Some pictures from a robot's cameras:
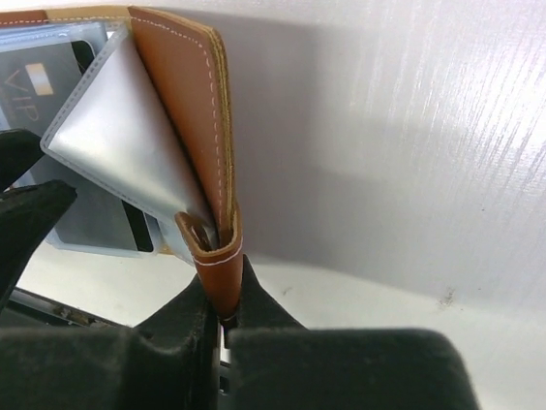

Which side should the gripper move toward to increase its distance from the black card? Right.
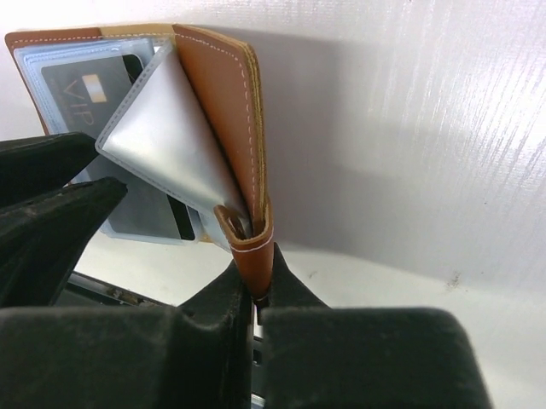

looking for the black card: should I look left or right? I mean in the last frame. Left.
